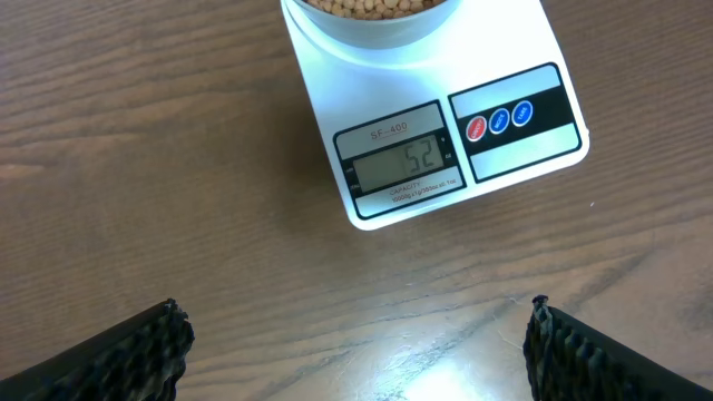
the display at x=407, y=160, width 2.0 centimetres.
